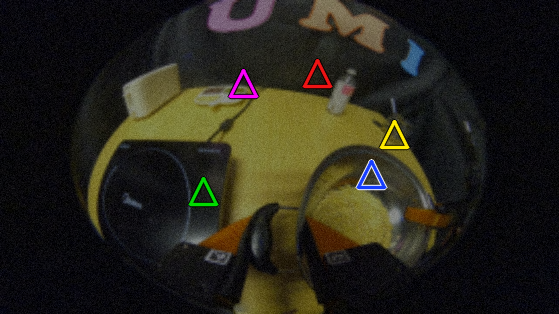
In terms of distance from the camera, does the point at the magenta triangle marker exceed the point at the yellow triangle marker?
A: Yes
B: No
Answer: A
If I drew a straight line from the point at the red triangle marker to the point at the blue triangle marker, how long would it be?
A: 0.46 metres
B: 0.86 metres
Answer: A
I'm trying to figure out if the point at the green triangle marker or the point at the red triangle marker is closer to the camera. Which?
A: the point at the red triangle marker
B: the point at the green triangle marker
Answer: B
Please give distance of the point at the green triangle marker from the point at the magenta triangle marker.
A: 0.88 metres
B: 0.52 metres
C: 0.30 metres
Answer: B
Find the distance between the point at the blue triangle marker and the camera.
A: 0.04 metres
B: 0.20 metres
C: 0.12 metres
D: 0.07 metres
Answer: B
